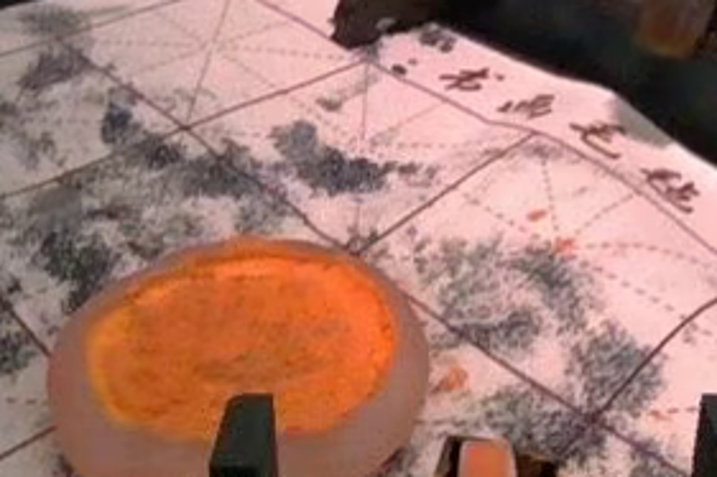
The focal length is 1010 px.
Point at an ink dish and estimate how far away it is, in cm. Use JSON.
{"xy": [248, 360], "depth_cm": 28.0}
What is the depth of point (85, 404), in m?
0.26
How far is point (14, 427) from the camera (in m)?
0.27
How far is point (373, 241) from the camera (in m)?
0.35
